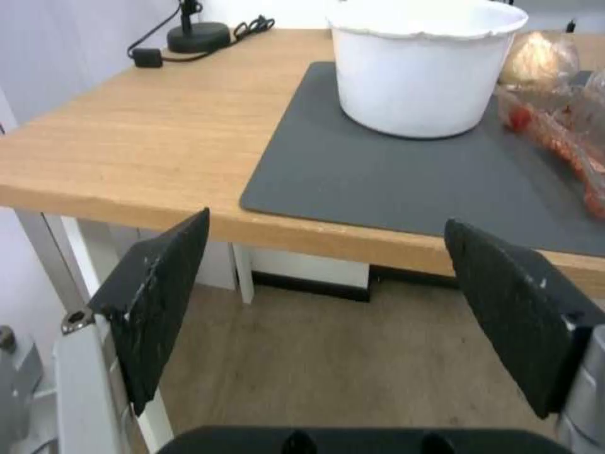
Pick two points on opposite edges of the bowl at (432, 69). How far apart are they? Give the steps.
Actual span ≈ 18.2 cm
Endpoints: (336, 69), (501, 69)
Span in the image = 501 − 336 = 165 px
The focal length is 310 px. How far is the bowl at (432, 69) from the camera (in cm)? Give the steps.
Distance = focal length × actual span / span in the image = 310 × 18.2 / 165 = 34.2 cm
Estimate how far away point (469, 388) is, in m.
0.99
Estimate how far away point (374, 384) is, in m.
1.01
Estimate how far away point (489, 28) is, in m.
0.39
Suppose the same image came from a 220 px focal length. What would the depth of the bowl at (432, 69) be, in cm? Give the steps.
Distance = focal length × actual span / span in the image = 220 × 18.2 / 165 = 24.3 cm
